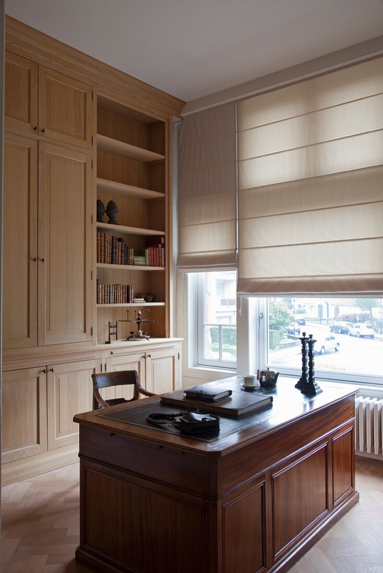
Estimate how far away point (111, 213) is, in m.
4.32
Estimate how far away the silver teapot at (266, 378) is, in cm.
299.4
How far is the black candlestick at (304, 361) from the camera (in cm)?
293.2
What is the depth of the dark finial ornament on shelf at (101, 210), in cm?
425.4
